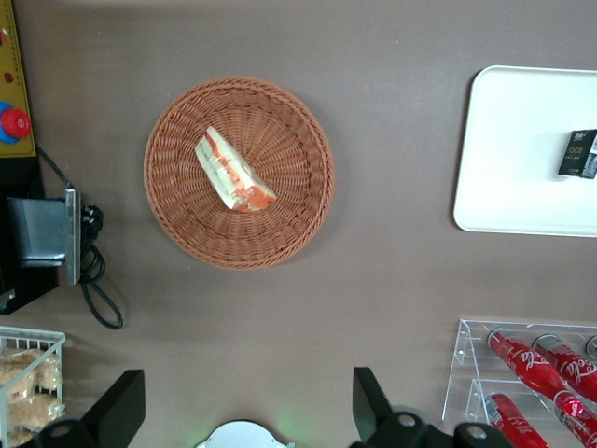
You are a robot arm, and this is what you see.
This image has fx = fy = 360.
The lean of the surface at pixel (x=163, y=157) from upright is 33°.
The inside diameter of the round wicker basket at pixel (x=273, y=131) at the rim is 28 cm.
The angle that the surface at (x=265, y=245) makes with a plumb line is 38°.
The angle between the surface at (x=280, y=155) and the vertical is 87°.
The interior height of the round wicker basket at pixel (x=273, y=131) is 5 cm.
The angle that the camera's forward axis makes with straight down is 12°.
